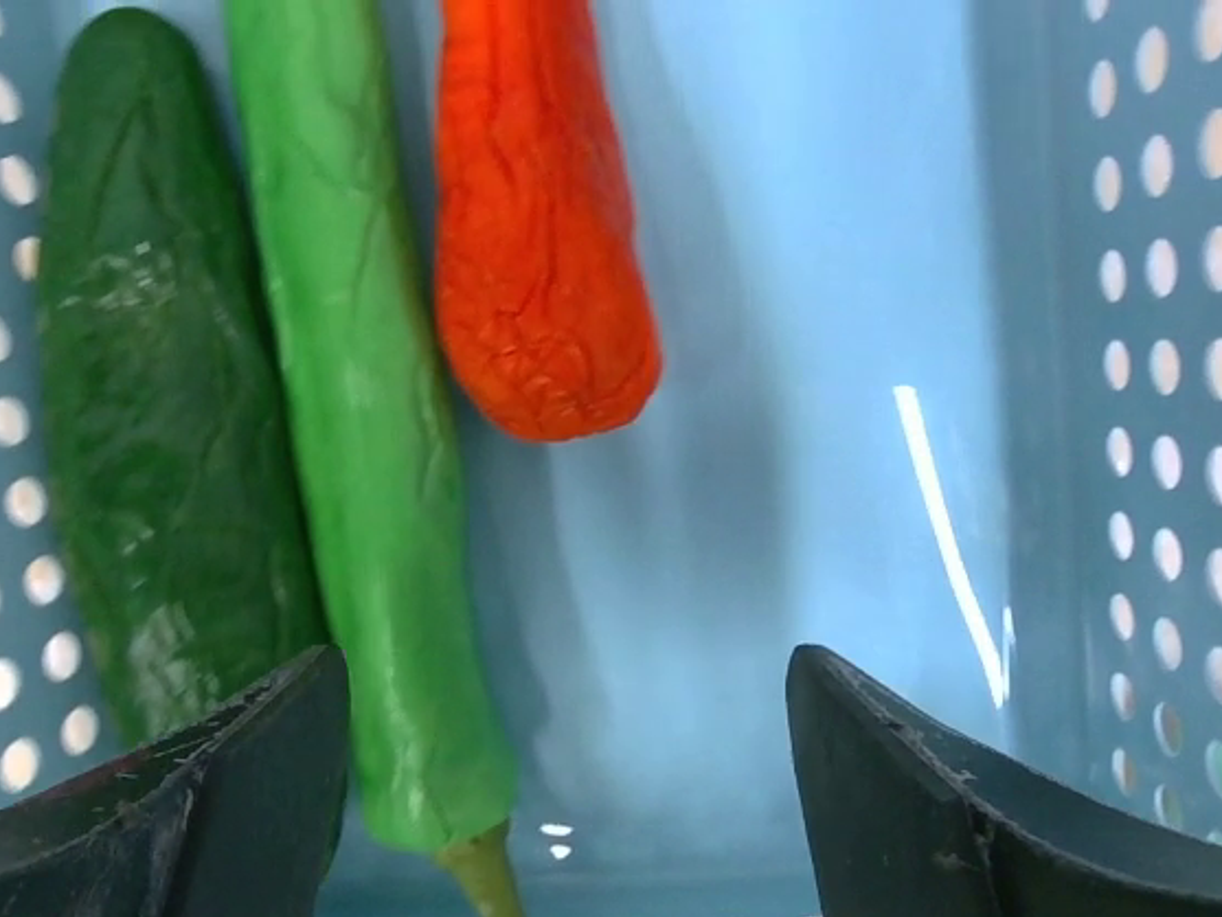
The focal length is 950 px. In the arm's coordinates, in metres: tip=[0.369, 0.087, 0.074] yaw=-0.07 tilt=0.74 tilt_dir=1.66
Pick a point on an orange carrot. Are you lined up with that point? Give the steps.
Orange carrot: pixel (542, 301)
Going straight down, the gripper lands at: (609, 594)
Offset right in the image ≈ -0.007 m
Offset up in the image ≈ 0.057 m
Image right, in the arm's axes = (cos(yaw), sin(yaw)) = (cos(-0.07), sin(-0.07)) = (0.998, -0.070)
Image up, in the arm's axes = (-sin(yaw), cos(yaw)) = (0.070, 0.998)
Move = offset right × image right + offset up × image up = -0.007 × (0.998, -0.070) + 0.057 × (0.070, 0.998) = (-0.003, 0.057) m
Target = tip + move = (0.369, 0.087) + (-0.003, 0.057) = (0.366, 0.144) m
Length of the move = √((-0.003)² + 0.057²) = 0.057 m
Lined up (within 0.02 m)? 0.057 ≥ 0.02, so no
